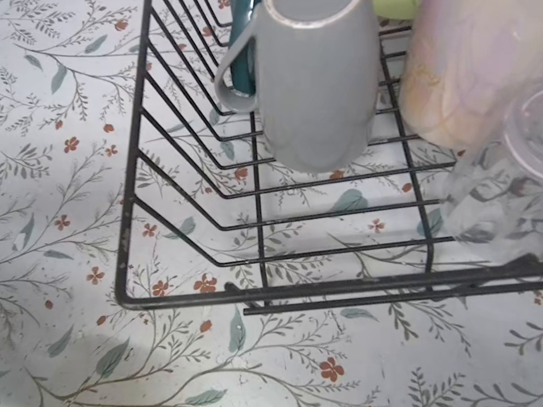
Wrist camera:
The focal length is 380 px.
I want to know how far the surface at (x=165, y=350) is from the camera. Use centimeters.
26.0
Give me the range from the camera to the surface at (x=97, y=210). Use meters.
0.322
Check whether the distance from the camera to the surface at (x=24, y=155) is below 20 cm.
no
